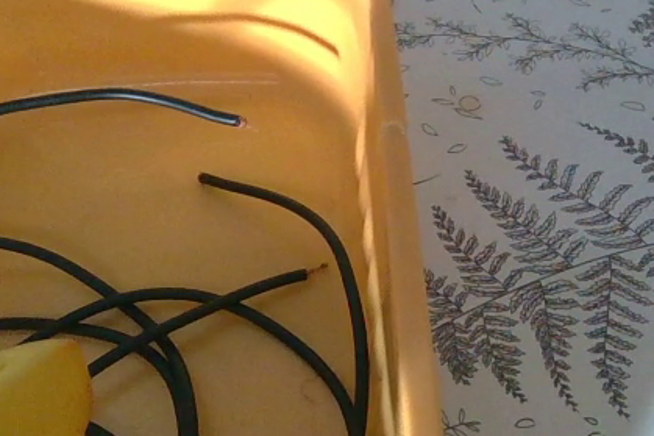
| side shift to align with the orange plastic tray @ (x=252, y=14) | Left by 4 centimeters. |
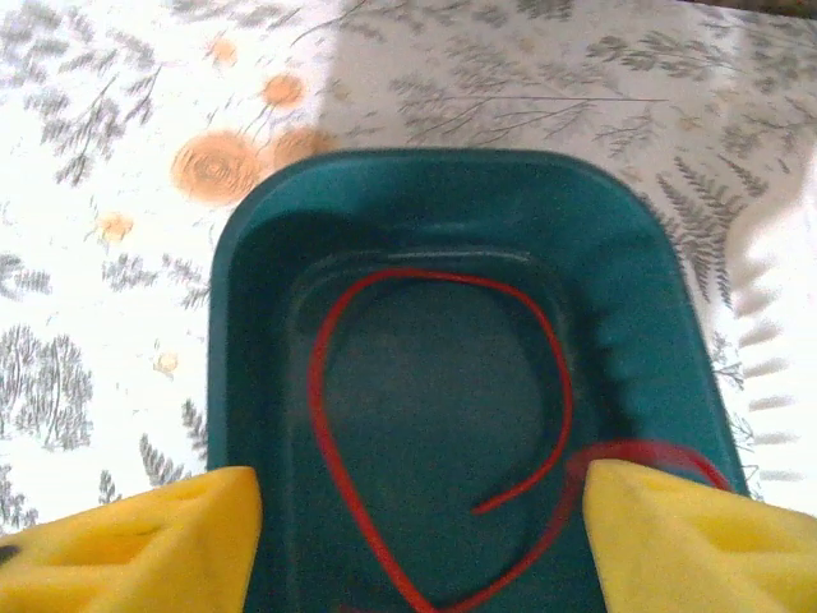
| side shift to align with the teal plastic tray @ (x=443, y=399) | Right by 1 centimeter. |
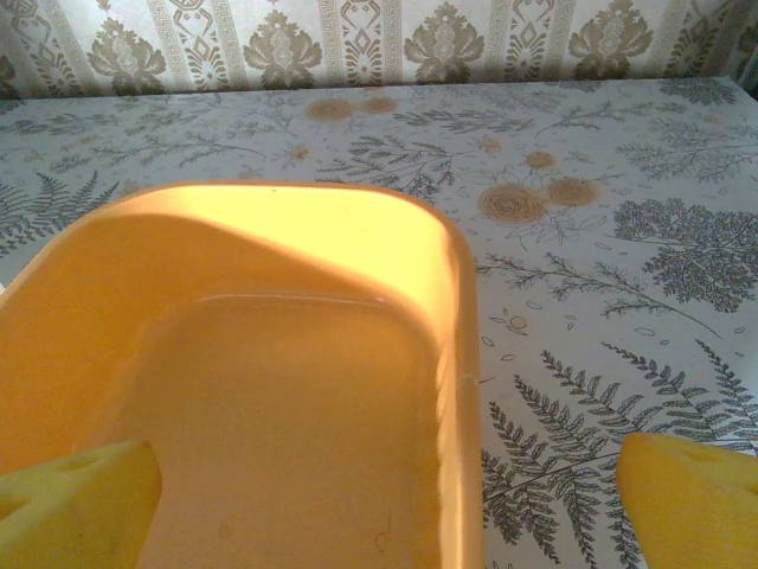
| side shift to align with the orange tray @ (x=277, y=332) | Left by 5 centimeters. |
